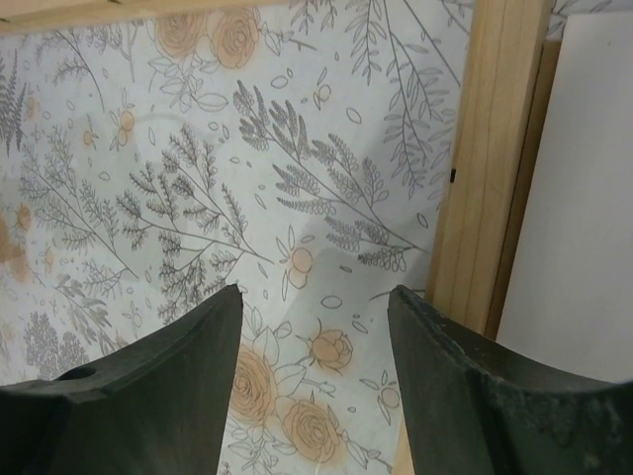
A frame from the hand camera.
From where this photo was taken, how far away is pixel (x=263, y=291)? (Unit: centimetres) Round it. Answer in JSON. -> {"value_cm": 19}
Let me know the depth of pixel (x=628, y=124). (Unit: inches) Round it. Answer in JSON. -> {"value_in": 5}
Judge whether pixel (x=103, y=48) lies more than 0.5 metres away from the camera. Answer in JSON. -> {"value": false}
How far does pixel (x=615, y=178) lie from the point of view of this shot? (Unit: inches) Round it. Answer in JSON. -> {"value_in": 5}
